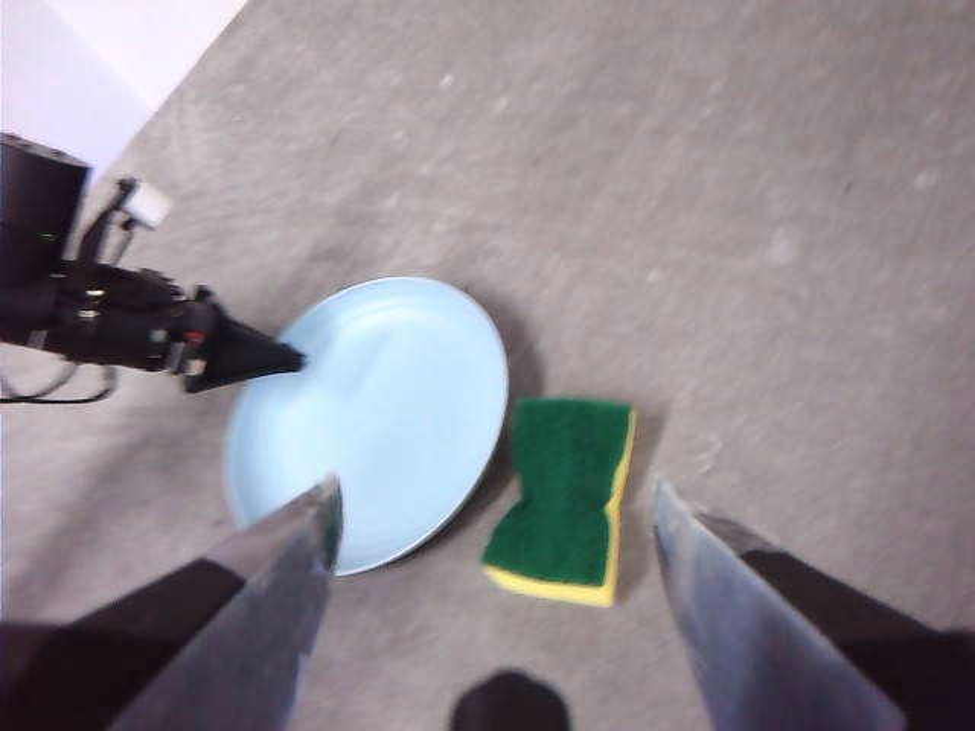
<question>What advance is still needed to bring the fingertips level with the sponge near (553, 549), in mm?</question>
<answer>The sponge near (553, 549): 170 mm.</answer>
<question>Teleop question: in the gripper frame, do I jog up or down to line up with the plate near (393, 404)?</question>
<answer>Shift down.</answer>
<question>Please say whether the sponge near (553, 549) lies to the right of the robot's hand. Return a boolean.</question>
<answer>True</answer>
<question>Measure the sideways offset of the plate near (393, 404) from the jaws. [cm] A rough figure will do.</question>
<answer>It's 7 cm left.</answer>
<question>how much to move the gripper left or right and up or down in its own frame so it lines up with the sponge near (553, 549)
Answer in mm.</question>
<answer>Shift 27 mm right and 138 mm down.</answer>
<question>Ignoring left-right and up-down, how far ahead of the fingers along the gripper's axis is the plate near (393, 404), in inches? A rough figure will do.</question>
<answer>It's 12 in.</answer>
